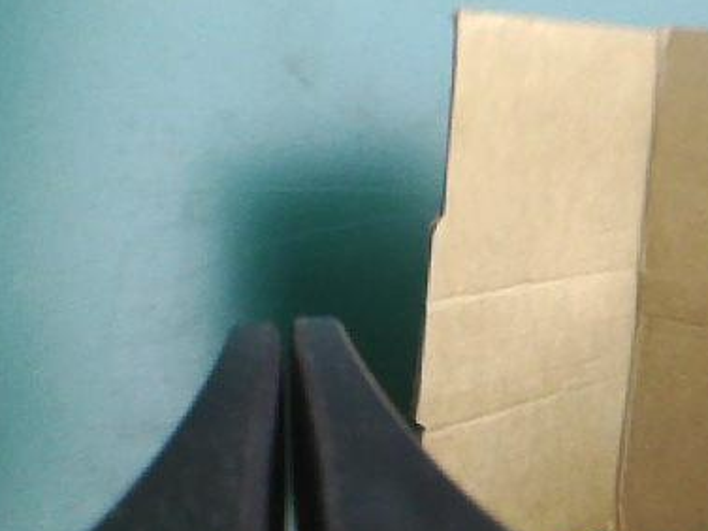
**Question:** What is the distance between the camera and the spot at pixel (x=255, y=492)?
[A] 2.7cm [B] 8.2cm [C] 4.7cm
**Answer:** [B] 8.2cm

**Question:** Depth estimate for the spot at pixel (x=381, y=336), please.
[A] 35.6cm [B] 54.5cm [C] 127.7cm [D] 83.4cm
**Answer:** [A] 35.6cm

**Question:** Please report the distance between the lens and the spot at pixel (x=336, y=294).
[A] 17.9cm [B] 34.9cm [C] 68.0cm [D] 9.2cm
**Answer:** [B] 34.9cm

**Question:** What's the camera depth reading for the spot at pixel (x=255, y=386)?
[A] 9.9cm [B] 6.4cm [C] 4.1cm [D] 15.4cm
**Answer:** [A] 9.9cm

